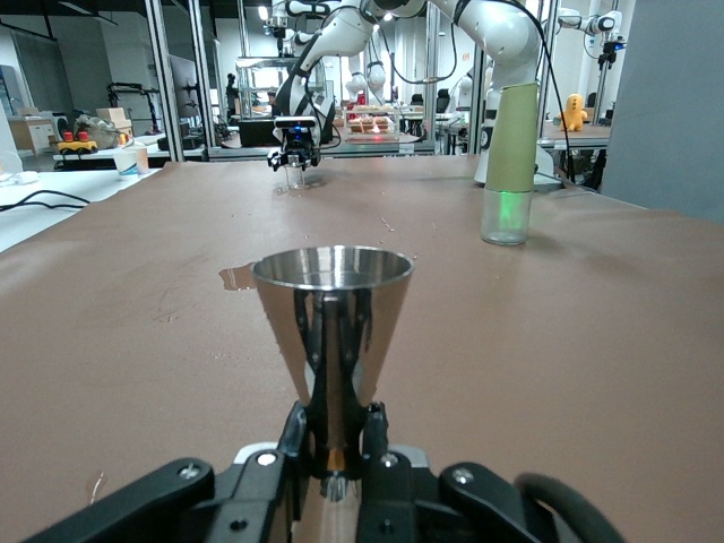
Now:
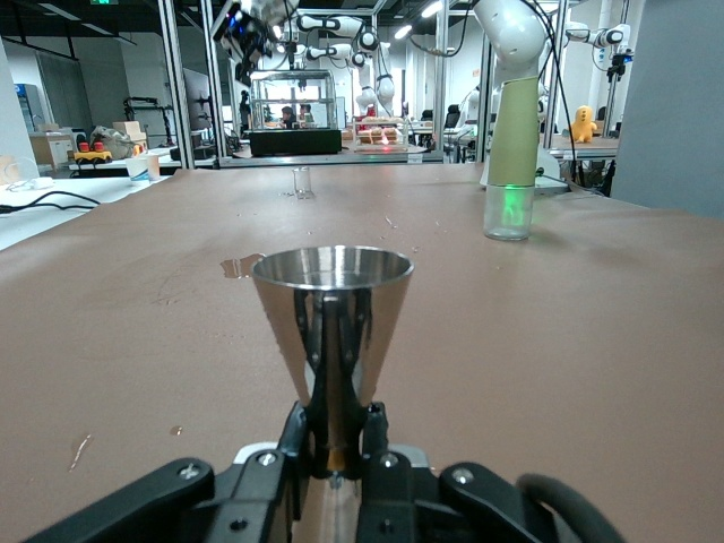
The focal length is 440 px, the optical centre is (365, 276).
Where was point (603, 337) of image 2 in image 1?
[604, 356]
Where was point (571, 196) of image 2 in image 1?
[565, 193]
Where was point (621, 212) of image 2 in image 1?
[616, 212]
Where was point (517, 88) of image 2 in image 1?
[516, 94]
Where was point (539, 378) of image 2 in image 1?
[544, 403]
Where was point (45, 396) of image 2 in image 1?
[54, 429]
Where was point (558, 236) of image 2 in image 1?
[554, 241]
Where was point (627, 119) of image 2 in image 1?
[618, 112]
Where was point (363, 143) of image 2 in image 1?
[354, 132]
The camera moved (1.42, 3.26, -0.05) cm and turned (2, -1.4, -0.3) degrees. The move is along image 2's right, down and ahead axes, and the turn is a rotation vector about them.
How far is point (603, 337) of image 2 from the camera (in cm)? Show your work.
Match in image 1: (604, 356)
Lens distortion: small
Without the rotation = (604, 356) rotated by (-2, 1.4, 0.3) degrees = (619, 375)
Shift in y = 375 - 337 = 38 px
Pixels from centre = 375 - 276 = 99 px
Depth = (focal length × move down - pixels from centre × move ahead) / shift = (440 × 3.26 - 99 × (-0.05)) / 38 = (1434.4 - (-4.95)) / 38 = 1439.35 / 38 = 37.9 cm
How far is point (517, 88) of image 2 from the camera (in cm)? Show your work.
Match in image 1: (516, 94)
Lens distortion: small
Without the rotation = (516, 94) rotated by (-2, 1.4, 0.3) degrees = (527, 111)
Shift in y = 111 - 88 = 23 px
Pixels from centre = 111 - 276 = -165 px
Depth = (focal length × move down - pixels from centre × move ahead) / shift = (440 × 3.26 - (-165) × (-0.05)) / 23 = (1434.4 - 8.25) / 23 = 1426.15 / 23 = 62.0 cm
